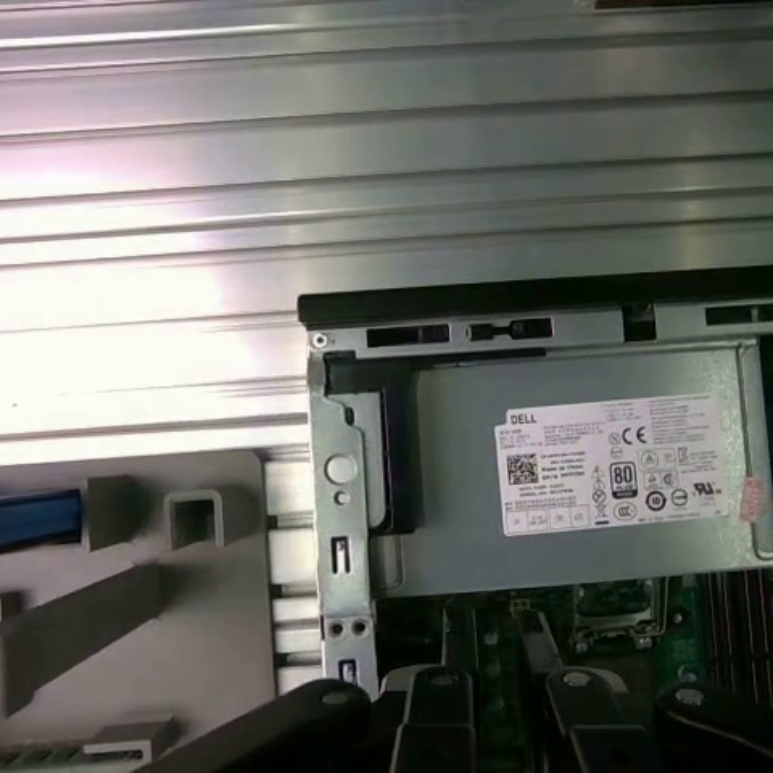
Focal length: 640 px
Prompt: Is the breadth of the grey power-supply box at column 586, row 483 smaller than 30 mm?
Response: no

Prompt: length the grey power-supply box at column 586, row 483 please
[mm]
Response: about 119 mm

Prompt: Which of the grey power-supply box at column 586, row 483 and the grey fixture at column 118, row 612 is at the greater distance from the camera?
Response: the grey fixture

